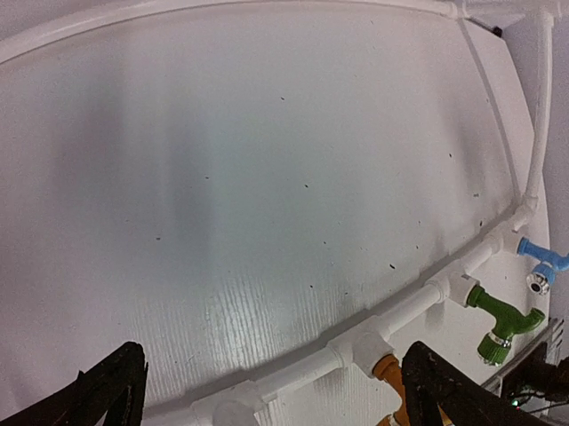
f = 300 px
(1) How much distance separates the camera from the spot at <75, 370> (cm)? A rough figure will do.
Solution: Around 22 centimetres.
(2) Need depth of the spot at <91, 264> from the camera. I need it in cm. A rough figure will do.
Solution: The camera is 24 centimetres from the spot at <91, 264>.
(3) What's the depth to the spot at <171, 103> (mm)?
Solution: Roughly 276 millimetres.
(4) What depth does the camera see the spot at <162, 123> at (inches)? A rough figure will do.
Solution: I'd estimate 11 inches.
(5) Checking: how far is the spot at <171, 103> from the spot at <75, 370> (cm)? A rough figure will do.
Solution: Just about 28 centimetres.
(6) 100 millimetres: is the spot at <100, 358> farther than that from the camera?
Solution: Yes
